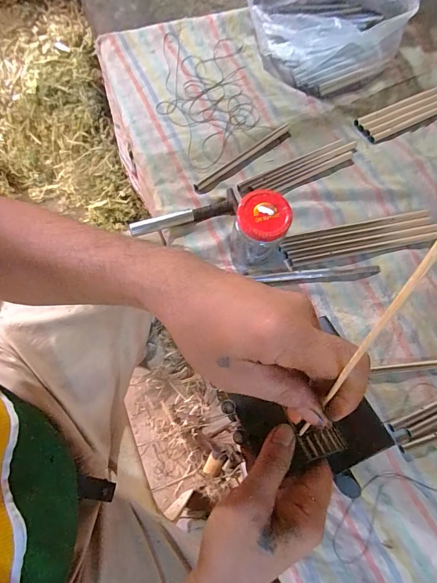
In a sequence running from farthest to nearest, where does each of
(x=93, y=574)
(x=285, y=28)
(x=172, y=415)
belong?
1. (x=172, y=415)
2. (x=285, y=28)
3. (x=93, y=574)

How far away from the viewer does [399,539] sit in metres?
0.385

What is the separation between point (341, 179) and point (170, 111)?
0.290m

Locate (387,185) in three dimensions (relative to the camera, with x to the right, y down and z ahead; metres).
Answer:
(0.253, -0.156, 0.552)

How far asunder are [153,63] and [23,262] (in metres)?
0.499

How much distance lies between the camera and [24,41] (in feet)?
3.760

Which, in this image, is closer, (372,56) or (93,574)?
(93,574)

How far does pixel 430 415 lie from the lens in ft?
1.429

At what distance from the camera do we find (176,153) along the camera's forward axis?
551 mm

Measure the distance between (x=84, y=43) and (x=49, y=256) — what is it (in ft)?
3.579

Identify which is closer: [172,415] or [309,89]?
[309,89]

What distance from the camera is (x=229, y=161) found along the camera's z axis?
0.553 m

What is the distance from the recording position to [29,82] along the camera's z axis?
105.8 cm

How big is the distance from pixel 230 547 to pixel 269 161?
506 millimetres

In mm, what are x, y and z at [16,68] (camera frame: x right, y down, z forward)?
(-642, -695, 1126)

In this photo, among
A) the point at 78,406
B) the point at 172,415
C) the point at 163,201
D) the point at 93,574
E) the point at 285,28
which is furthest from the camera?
the point at 172,415

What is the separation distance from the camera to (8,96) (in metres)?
1.106

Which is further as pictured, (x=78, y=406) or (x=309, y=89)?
(x=309, y=89)

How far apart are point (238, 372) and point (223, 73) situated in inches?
22.57

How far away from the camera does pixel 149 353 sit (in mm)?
978

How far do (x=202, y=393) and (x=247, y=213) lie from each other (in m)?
0.625

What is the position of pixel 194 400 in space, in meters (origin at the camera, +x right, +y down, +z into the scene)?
(-0.068, 0.299, 0.920)

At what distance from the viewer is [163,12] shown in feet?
2.168
